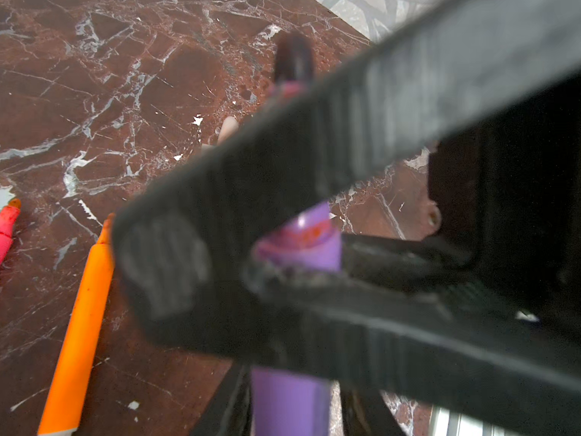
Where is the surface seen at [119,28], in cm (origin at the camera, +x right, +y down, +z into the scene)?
(-19.4, -20.2, 29.5)

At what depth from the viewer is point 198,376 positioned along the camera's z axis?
165 millimetres

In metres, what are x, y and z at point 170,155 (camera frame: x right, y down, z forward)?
(-0.108, -0.053, 0.236)

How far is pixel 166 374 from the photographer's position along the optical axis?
162mm

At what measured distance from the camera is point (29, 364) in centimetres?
14.7

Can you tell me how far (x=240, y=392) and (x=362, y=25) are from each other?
0.669m

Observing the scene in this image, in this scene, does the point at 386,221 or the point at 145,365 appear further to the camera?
the point at 386,221

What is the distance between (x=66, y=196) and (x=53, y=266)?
5.1 cm

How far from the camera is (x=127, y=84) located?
260mm

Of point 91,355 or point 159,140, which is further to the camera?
point 159,140

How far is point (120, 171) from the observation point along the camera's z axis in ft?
0.706

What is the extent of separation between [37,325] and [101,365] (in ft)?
0.143

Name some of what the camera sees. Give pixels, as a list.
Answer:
- purple barrel [288,406]

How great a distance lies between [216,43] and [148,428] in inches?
14.81

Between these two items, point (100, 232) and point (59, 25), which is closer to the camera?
point (100, 232)

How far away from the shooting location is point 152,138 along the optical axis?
239mm

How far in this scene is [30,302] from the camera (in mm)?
159

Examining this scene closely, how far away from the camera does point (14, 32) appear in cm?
24.9
